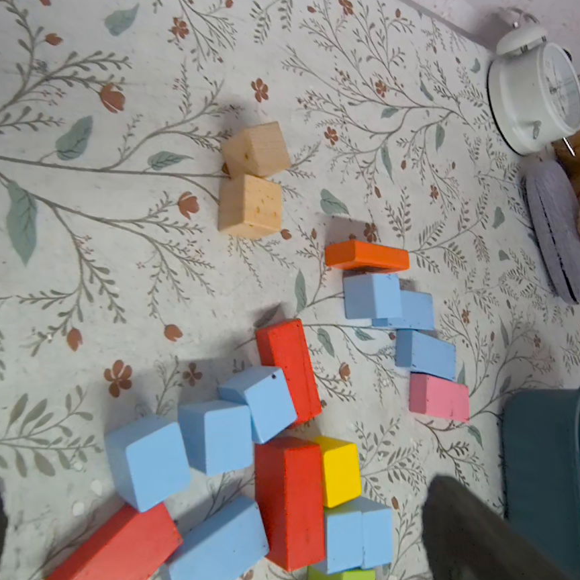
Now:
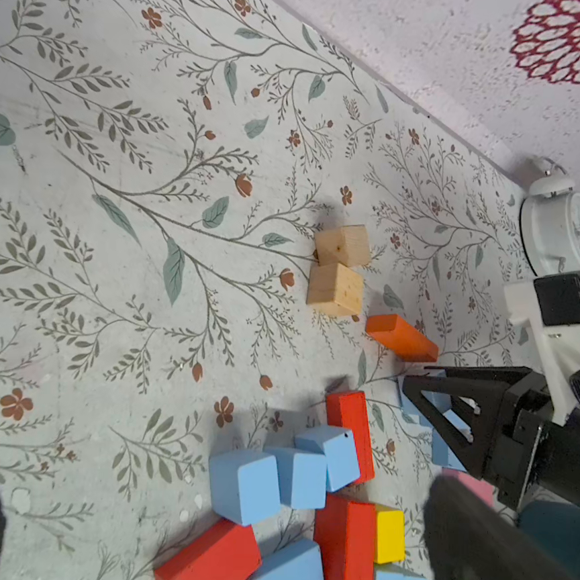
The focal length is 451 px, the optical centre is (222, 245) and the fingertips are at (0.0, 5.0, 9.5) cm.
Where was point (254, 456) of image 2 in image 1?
[153, 427]
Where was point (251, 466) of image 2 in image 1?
[145, 441]
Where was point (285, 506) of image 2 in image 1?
[201, 473]
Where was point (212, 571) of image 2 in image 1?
[117, 564]
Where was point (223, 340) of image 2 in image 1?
[106, 294]
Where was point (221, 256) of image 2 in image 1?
[90, 192]
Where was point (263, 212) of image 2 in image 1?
[145, 128]
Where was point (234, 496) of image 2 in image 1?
[128, 478]
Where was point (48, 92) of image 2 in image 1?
out of view
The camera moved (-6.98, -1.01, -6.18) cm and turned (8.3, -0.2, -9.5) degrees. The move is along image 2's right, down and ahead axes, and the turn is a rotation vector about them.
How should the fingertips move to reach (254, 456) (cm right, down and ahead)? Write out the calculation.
Same point in image 1: (153, 427)
Lens distortion: small
With the camera's turn undone = (153, 427) rotated by (-8.3, 0.2, 9.5) degrees = (113, 493)
Disparity in x = 113 − 254 = -141 px
Pixels from centre = 113 − 222 = -109 px
Depth = (focal length × move right − pixels from centre × move ahead) ÷ disparity = (451 × (-6.98) − (-109) × (-6.18)) ÷ (-141) = (-3147.98 − 673.62) ÷ (-141) = -3821.6 ÷ (-141) = 27.1 cm
Right of the camera ≈ 1.9 cm
Down from the camera ≈ 11.9 cm
From the fingertips = (right, down, depth) − fingertips = (1.9, 11.9, 27.1) − (0.0, 5.0, 9.5) = (1.9, 6.9, 17.6) cm
Would closing now pinch that exact spot? no
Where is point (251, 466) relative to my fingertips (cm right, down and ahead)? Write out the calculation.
Same point in image 1: (145, 441)
Lens distortion: small
With the camera's turn undone = (145, 441) rotated by (-8.3, 0.2, 9.5) degrees = (101, 507)
Disparity in x = 101 − 251 = -150 px
Pixels from centre = 101 − 222 = -121 px
Depth = (focal length × move right − pixels from centre × move ahead) ÷ disparity = (451 × (-6.98) − (-121) × (-6.18)) ÷ (-150) = (-3147.98 − 747.78) ÷ (-150) = -3895.76 ÷ (-150) = 26.0 cm
Right of the camera ≈ 1.7 cm
Down from the camera ≈ 12.0 cm
From the fingertips = (right, down, depth) − fingertips = (1.7, 12.0, 26.0) − (0.0, 5.0, 9.5) = (1.7, 7.0, 16.5) cm
Would closing now pinch that exact spot? no
